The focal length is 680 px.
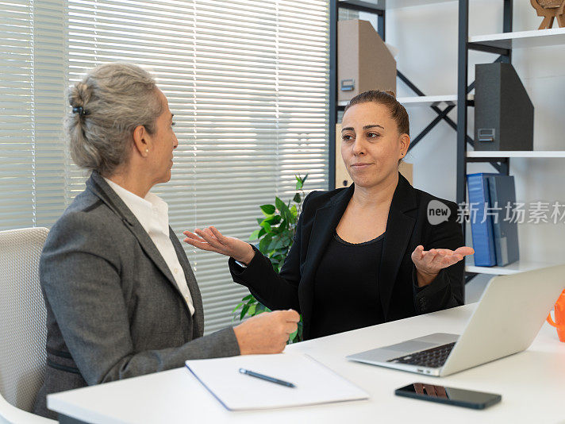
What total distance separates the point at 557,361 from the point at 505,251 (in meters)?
1.73

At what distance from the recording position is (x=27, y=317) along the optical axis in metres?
1.47

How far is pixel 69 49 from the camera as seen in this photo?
8.93 ft

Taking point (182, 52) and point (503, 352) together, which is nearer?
point (503, 352)

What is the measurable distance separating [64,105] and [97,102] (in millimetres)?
1369

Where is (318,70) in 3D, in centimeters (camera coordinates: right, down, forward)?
(20, -80, 387)

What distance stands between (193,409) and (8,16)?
2.01m

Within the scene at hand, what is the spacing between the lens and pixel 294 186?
3717mm

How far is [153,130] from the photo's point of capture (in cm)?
149

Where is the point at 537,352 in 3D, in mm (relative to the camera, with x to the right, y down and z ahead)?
(530, 291, 1417)

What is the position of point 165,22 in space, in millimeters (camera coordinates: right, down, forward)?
(-523, -846, 3059)

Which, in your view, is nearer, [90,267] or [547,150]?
[90,267]

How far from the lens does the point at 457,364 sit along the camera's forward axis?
122cm

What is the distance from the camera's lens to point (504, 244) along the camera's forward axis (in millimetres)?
3011

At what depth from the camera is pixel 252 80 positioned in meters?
3.49

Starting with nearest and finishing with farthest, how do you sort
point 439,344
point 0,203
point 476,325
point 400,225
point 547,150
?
point 476,325 → point 439,344 → point 400,225 → point 0,203 → point 547,150

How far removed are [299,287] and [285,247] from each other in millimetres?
1124

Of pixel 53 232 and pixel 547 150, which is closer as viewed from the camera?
pixel 53 232

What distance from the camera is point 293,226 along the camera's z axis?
128 inches

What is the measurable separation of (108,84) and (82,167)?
0.19 m

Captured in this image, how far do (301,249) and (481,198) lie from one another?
1119mm

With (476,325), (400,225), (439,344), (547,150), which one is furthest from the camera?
(547,150)

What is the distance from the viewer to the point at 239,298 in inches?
137
